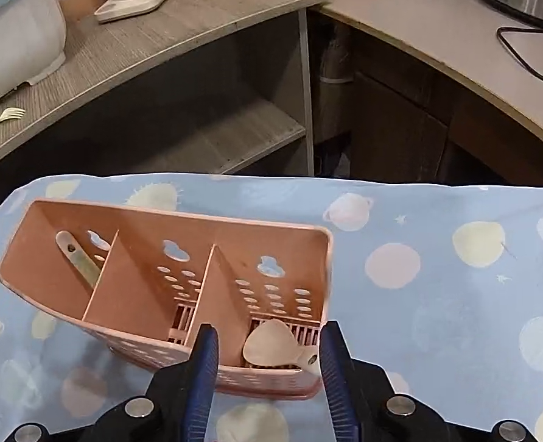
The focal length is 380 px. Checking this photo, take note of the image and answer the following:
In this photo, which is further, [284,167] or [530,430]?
[284,167]

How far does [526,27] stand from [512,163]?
12.09 inches

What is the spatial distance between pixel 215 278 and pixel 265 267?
2.8cm

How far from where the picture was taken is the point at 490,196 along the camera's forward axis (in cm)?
32.3

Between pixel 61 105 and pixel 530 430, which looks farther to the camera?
pixel 61 105

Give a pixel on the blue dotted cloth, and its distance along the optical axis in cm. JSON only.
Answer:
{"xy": [479, 321], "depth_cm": 26.2}

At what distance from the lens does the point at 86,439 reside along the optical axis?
0.07m

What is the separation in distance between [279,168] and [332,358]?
0.92 m

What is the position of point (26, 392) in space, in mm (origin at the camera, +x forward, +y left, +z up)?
(275, 233, -158)

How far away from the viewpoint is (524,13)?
53.2 cm

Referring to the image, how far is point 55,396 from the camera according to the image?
0.27 metres

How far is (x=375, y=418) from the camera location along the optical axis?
0.237ft

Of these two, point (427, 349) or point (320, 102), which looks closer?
point (427, 349)

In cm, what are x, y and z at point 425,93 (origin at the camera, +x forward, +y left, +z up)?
(67.5, -30.2, 25.4)

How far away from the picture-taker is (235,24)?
0.54 meters

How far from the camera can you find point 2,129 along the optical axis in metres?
0.45

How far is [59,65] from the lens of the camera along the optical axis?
0.54 m

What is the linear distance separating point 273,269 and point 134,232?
0.08 metres

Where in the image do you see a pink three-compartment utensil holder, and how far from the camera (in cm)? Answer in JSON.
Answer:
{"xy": [119, 236], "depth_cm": 21.5}

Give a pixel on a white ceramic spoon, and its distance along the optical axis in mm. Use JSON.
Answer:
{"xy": [273, 342], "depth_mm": 256}
